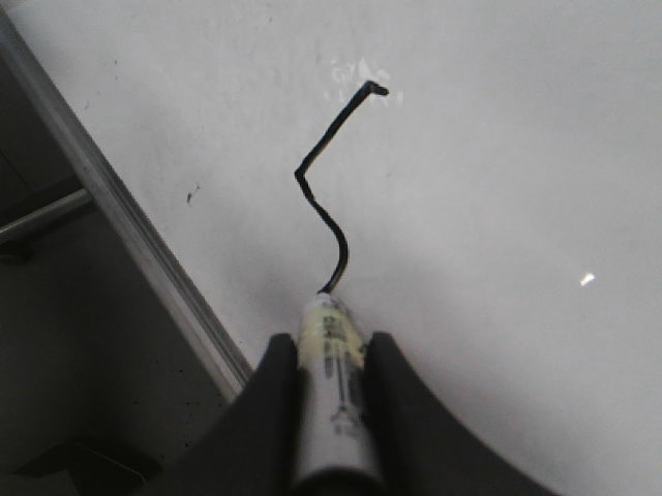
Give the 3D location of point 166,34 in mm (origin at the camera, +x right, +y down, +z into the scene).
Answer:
(-80, -95, 240)

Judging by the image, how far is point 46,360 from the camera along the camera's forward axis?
1085 millimetres

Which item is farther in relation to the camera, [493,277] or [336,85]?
[336,85]

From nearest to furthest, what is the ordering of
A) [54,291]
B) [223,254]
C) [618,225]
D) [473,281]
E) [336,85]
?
[618,225]
[473,281]
[336,85]
[223,254]
[54,291]

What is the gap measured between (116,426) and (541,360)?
1057 millimetres

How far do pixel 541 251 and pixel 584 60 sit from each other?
0.057 m

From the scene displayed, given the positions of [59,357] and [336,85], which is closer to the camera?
[336,85]

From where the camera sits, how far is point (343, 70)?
0.626 feet

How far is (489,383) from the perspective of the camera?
0.166 meters

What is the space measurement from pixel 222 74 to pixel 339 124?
6.5cm

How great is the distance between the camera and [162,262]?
0.791 feet

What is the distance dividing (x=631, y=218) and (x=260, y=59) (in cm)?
15.0

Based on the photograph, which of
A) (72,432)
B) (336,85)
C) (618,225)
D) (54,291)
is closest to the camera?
(618,225)

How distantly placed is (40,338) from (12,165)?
14.60 inches

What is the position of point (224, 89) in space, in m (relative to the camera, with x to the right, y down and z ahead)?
(-0.048, -0.065, 0.222)

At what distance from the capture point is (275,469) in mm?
67

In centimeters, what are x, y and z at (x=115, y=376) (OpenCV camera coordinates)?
(-45.9, 29.1, 106.6)

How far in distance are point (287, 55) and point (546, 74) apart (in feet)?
0.329

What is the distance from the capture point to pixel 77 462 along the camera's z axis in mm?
931

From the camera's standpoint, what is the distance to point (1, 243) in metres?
1.156

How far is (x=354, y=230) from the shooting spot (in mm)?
190

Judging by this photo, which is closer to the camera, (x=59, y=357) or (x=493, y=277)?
(x=493, y=277)

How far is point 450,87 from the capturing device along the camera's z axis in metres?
0.169
